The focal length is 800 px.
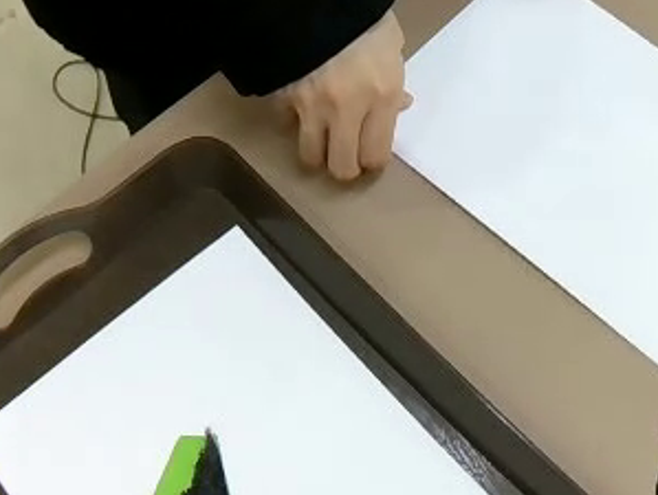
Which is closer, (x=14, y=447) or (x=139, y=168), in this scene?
(x=14, y=447)

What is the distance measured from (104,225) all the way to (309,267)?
129mm

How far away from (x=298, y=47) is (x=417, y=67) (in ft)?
0.446

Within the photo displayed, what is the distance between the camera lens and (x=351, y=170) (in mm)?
492

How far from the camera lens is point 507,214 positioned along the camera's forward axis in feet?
1.653

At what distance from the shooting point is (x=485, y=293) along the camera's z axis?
0.484 meters

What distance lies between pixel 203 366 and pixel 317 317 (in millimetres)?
73

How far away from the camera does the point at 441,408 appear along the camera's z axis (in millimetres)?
450

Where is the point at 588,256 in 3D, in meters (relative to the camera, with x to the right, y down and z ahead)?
(0.167, 0.007, 0.493)

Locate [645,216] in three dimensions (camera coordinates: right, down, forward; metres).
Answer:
(0.212, -0.019, 0.504)

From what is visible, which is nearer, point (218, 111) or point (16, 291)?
point (16, 291)

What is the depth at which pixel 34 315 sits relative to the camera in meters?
0.468

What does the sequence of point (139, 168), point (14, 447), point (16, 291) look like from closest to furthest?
point (14, 447), point (16, 291), point (139, 168)

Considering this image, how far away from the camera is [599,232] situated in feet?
1.641

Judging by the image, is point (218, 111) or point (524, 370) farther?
point (218, 111)

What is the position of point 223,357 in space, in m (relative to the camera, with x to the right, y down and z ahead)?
(-0.062, 0.065, 0.462)

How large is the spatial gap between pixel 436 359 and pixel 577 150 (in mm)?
187

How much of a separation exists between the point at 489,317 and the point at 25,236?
0.937 ft

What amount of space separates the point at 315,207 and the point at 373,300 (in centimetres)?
8.1

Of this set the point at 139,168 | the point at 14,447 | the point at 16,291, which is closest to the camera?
the point at 14,447

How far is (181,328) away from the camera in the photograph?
46.8 cm

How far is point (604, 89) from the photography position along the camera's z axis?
54.1cm

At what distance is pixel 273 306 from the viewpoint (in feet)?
1.552
